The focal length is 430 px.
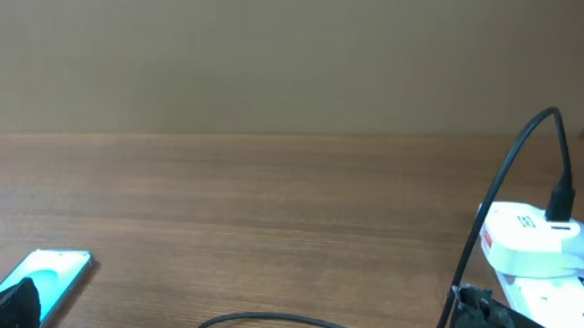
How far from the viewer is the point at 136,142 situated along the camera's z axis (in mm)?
635

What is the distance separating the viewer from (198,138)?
0.643 meters

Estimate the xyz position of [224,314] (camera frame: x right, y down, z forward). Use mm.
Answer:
(-53, 118, 336)

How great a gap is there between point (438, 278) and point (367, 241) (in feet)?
0.231

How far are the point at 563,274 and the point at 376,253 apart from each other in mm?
138

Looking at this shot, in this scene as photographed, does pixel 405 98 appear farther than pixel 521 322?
Yes

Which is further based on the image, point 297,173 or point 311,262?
point 297,173

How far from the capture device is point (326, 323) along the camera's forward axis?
1.080 ft

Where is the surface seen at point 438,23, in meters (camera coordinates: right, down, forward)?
(0.186, -0.181, 0.562)

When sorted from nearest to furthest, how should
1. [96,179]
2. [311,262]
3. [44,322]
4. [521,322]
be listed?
1. [521,322]
2. [44,322]
3. [311,262]
4. [96,179]

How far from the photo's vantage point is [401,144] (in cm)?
60.4

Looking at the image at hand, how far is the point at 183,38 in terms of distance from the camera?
23.41 inches

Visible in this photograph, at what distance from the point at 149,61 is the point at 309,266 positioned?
0.404 metres

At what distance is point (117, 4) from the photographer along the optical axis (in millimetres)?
577

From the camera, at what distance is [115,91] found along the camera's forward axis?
25.26 inches

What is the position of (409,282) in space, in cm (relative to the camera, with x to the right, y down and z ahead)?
(9.5, 9.7, 36.7)

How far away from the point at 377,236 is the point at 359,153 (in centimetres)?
18.0

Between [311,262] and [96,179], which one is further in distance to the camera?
[96,179]

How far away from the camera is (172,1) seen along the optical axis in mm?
570

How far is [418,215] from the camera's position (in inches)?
17.91

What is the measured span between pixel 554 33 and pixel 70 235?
24.42 inches

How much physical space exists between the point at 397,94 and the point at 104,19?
0.433 meters

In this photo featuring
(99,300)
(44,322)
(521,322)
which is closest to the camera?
(521,322)
